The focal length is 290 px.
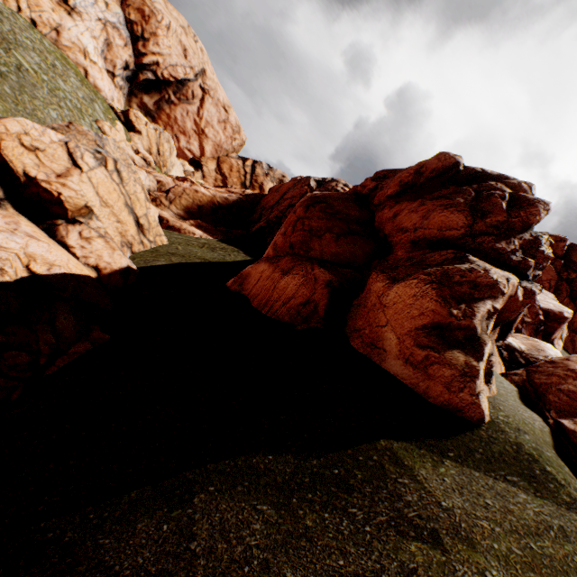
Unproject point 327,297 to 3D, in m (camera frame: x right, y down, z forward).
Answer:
(1.39, 0.30, 10.22)

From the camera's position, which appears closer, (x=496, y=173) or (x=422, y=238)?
(x=422, y=238)

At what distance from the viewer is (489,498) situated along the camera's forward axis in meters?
3.70

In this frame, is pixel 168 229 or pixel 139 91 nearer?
pixel 168 229

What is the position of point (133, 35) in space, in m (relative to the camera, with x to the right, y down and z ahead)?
(-22.66, -37.06, 42.28)

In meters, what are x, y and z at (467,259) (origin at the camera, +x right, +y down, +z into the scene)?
(4.69, -0.77, 7.57)

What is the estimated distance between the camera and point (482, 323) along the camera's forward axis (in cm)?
646

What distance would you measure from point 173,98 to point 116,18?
11.9 meters

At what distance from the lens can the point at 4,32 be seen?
25391 millimetres

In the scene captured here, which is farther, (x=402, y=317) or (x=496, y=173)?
(x=496, y=173)

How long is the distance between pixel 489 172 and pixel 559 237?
4111cm

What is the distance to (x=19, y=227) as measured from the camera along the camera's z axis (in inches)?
497

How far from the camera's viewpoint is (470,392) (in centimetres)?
524

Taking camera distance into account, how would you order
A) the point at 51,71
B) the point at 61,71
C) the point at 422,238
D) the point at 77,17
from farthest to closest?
the point at 77,17 → the point at 61,71 → the point at 51,71 → the point at 422,238

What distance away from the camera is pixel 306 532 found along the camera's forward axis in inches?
129

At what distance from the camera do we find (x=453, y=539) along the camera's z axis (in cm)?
307

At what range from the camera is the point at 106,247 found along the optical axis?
51.3ft

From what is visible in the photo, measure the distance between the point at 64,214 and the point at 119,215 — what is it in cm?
351

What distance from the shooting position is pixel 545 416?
19.2ft

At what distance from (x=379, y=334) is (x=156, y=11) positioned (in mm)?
58926

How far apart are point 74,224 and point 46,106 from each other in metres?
19.4

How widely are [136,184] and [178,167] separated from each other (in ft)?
103

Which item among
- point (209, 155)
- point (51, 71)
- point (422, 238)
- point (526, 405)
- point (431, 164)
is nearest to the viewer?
point (526, 405)
